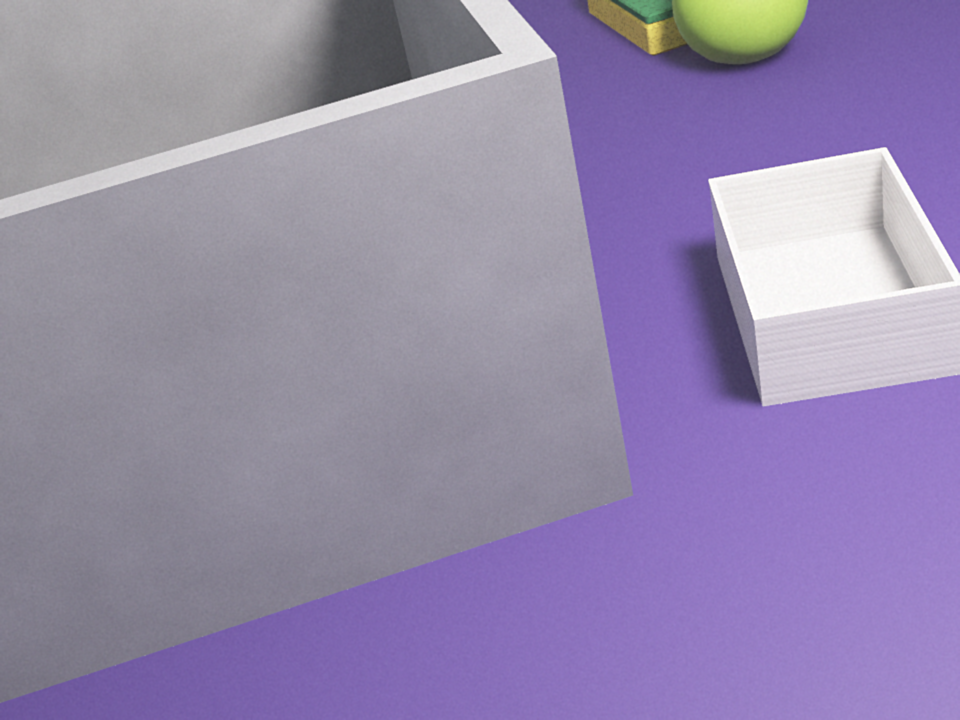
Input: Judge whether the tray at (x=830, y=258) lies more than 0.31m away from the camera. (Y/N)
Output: Y
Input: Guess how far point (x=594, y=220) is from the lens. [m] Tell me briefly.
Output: Maybe 0.659m.
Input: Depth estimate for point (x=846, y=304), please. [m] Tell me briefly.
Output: 0.494m or so.
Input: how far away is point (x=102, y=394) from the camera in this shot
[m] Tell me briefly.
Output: Maybe 0.418m.
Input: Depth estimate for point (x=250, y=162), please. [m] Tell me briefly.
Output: 0.391m or so.
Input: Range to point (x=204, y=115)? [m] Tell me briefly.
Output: Roughly 0.638m from the viewpoint.
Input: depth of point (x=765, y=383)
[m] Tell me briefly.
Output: Around 0.514m.
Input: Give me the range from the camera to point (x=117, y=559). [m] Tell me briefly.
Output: 0.451m from the camera.
